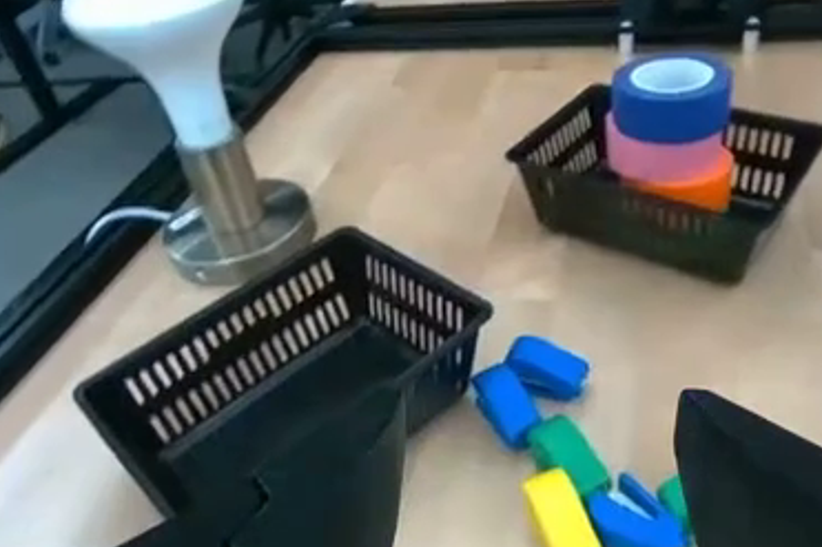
Question: To centre the white lamp near (151,7) in view, should the wrist camera pan right or left?
Answer: Left.

Question: From the camera's point of view, which way should the gripper move to reach the white lamp near (151,7), left or right?
Answer: Left.

